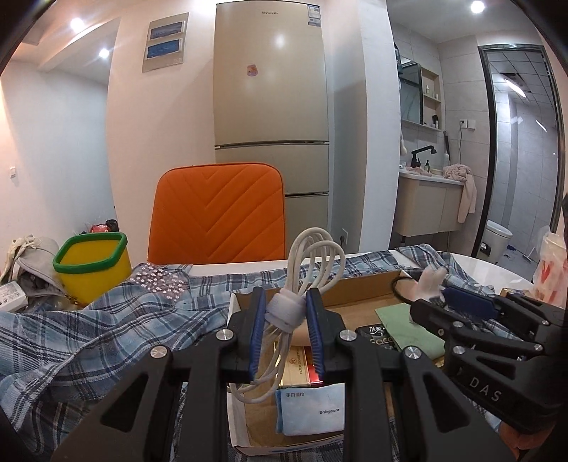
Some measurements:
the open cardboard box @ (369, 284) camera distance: 28 cm
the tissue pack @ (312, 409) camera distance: 12 cm
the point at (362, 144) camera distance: 110 cm
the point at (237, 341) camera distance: 8 cm
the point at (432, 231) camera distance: 136 cm
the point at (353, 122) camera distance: 114 cm
